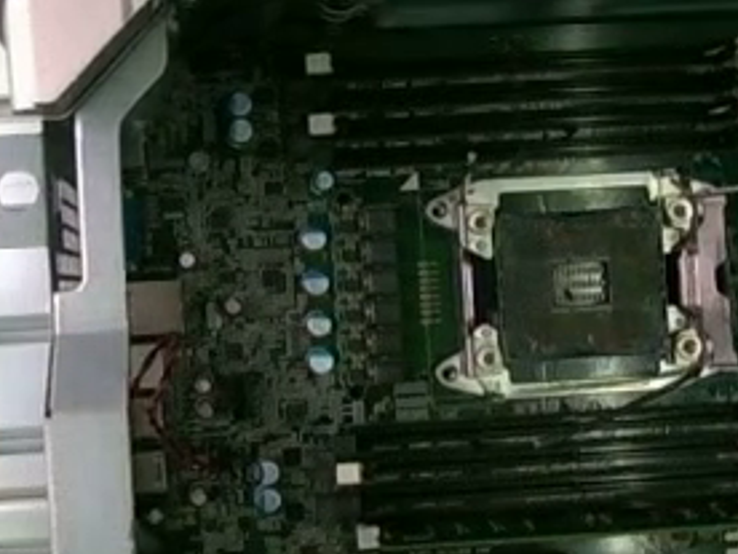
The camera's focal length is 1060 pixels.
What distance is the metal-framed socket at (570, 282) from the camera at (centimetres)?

37.8 centimetres

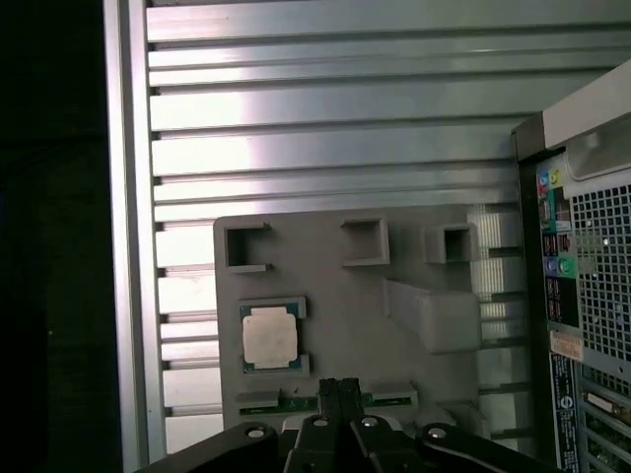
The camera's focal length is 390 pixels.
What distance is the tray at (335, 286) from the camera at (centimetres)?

33.2 centimetres

